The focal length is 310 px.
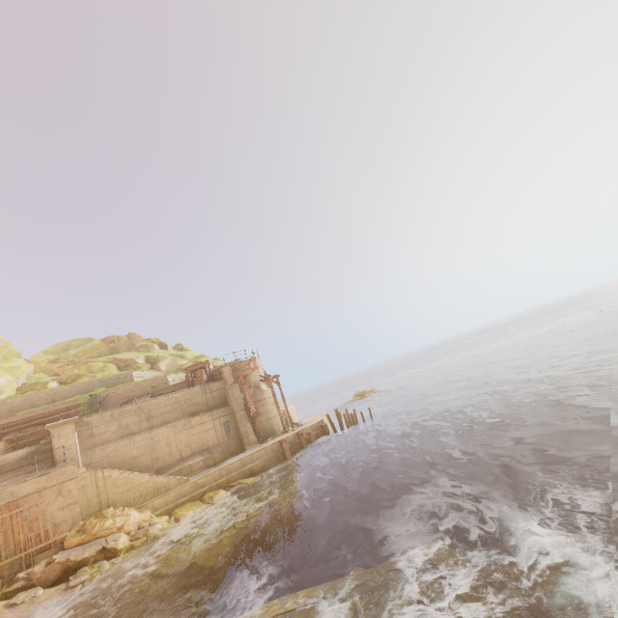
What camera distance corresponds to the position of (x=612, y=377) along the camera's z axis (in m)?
18.6

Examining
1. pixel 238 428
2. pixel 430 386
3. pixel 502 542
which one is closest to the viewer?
pixel 502 542

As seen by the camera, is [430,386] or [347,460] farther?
[430,386]

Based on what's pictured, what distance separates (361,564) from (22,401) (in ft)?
97.1

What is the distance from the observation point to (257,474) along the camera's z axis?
2162 centimetres

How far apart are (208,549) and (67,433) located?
11.7 meters

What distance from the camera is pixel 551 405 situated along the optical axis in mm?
17500

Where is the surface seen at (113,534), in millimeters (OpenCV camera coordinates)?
(-9903, 11418, 15648)

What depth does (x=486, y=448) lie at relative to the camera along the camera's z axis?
579 inches

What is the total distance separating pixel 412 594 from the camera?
21.4ft

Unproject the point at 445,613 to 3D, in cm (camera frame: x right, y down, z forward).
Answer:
(255, 569, 577)

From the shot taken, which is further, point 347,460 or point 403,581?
point 347,460

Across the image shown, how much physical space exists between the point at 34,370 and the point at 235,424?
27509 millimetres

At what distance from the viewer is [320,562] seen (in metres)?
10.3

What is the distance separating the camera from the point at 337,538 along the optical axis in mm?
11391

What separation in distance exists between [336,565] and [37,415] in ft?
87.3

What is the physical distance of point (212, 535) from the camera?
14508mm

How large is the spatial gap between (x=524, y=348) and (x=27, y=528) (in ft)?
186

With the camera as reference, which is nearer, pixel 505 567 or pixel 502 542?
pixel 505 567

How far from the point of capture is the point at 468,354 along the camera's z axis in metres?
71.2

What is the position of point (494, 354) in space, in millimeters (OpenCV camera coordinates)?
(31563, 7788, 52469)

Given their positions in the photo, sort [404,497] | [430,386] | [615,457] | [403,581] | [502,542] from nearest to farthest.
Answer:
[403,581] < [502,542] < [615,457] < [404,497] < [430,386]

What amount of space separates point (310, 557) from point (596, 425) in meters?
12.9
